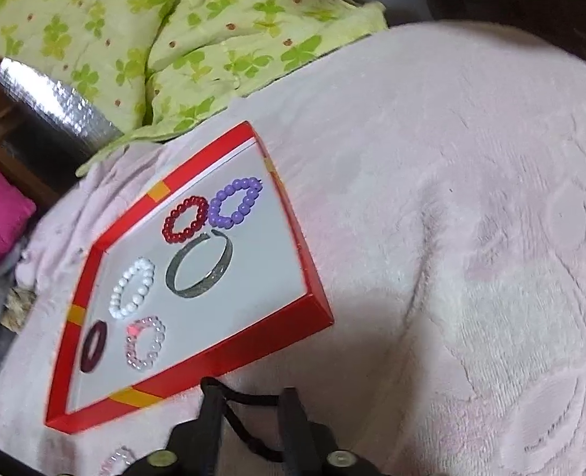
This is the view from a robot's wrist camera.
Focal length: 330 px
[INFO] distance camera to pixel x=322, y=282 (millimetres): 195
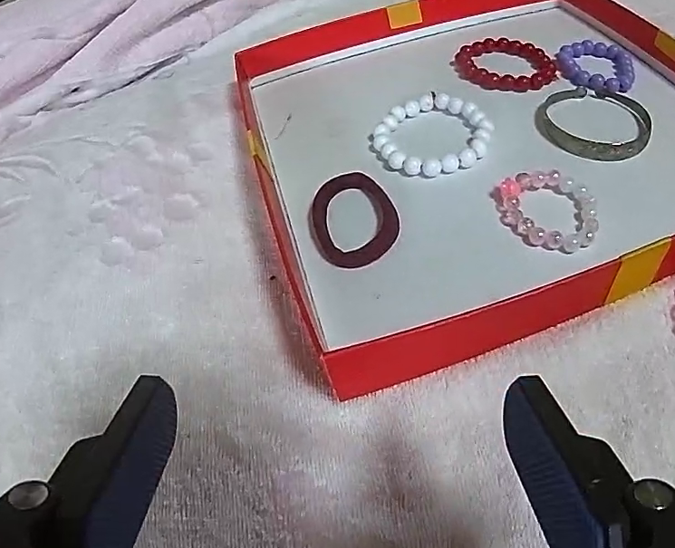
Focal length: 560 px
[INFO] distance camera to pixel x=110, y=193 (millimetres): 324
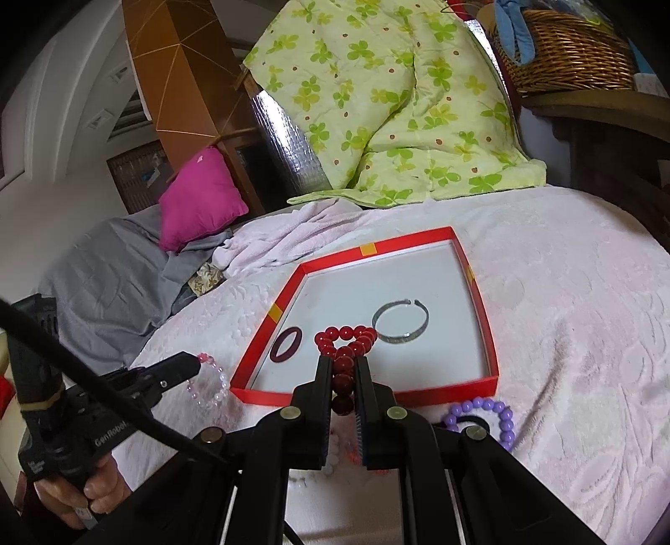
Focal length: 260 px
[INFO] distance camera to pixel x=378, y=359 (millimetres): 248
